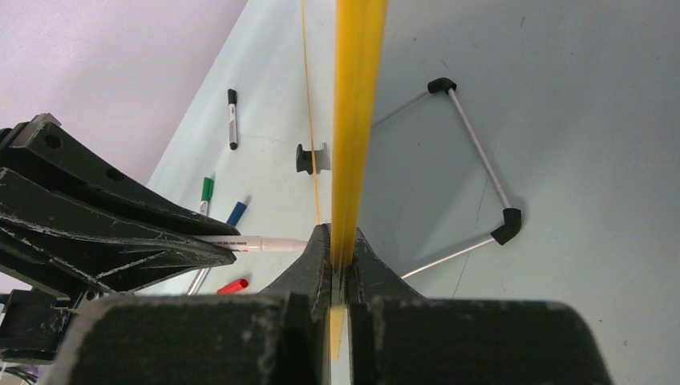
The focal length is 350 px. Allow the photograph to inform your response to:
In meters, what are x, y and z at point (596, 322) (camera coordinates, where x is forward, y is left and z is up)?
(0.180, -0.134, -0.068)

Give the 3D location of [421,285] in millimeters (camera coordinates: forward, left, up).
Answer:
(249, -57, -66)

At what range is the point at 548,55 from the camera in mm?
253

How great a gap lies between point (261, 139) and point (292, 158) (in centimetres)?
8.9

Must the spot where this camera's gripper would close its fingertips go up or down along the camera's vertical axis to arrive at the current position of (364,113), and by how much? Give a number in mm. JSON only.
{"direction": "up", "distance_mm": 33}

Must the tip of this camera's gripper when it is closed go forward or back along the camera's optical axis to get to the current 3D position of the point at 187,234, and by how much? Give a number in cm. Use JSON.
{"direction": "forward", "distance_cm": 5.6}

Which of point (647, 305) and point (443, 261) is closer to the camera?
point (647, 305)

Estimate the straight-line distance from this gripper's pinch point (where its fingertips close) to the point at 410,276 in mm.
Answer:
126

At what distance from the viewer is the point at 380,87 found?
35.7 centimetres

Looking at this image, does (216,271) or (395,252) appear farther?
(216,271)

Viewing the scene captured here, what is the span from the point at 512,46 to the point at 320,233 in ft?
0.805

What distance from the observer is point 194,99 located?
2.340 ft

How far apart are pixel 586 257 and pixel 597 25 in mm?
165

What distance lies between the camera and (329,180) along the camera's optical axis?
35.3 centimetres

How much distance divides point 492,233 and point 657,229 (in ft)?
0.268

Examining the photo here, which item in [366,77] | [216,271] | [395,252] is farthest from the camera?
[216,271]

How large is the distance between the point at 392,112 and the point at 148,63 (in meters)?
0.614

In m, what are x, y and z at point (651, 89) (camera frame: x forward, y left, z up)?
(0.204, -0.184, 0.062)

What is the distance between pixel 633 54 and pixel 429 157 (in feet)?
0.474

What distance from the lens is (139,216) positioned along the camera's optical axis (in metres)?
0.197

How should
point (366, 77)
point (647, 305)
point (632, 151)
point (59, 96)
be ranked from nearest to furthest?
point (366, 77), point (647, 305), point (632, 151), point (59, 96)

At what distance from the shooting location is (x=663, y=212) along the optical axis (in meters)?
0.180

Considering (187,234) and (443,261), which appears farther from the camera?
(443,261)

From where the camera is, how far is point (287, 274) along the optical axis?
0.090 m

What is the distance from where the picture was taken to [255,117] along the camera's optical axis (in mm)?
506

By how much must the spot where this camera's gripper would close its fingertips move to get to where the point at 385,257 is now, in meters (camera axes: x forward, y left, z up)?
(0.127, -0.035, -0.034)

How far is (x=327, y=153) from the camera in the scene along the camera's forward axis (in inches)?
14.55
